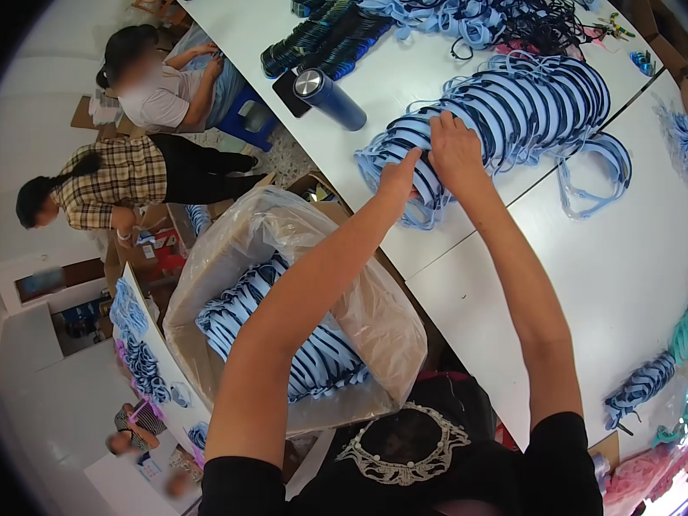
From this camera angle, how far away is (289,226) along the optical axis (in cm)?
35.7

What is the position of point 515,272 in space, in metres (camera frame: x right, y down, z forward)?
(0.221, 0.019, 0.293)

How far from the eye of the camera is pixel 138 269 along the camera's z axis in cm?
160.5

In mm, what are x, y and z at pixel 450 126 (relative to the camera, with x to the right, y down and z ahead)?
(162, -207, 353)

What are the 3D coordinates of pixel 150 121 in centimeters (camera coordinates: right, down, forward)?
(-83.2, -56.8, 78.4)

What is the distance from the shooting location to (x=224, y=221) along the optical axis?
42.1cm

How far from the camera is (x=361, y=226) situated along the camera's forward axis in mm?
331

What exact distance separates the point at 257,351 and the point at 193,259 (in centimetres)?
35.2

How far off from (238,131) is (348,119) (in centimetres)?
135.2

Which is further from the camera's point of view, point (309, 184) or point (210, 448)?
point (309, 184)

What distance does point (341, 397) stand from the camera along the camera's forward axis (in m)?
0.510

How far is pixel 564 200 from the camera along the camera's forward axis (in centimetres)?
42.6

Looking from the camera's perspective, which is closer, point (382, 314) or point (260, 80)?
point (382, 314)

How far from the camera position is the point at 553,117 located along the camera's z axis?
326 mm

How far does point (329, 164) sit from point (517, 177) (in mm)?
447

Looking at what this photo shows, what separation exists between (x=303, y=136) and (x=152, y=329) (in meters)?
1.363

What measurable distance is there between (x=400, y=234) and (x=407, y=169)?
0.217 m

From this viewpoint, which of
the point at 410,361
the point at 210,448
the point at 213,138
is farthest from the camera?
the point at 213,138

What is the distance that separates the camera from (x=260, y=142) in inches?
63.46

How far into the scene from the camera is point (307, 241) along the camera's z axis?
36.4 centimetres

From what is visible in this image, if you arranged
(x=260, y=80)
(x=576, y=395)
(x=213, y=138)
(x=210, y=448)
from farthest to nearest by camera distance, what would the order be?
(x=213, y=138), (x=260, y=80), (x=576, y=395), (x=210, y=448)

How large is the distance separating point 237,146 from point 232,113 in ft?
1.652

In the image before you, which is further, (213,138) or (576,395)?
(213,138)
